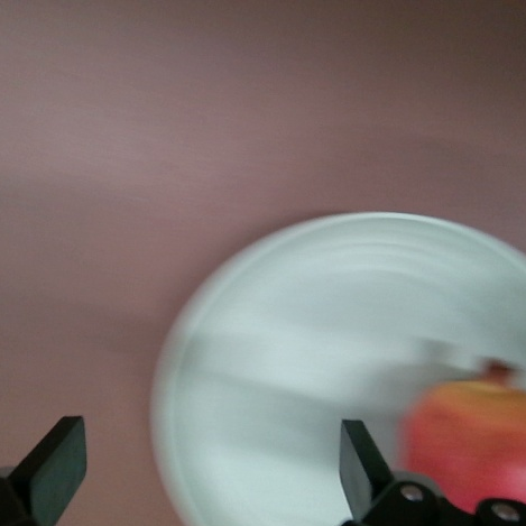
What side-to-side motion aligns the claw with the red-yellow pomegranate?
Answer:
Right 11.7 cm
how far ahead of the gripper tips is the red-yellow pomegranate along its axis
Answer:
~2.2 cm
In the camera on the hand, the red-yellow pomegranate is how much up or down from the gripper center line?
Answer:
Down 1.6 cm
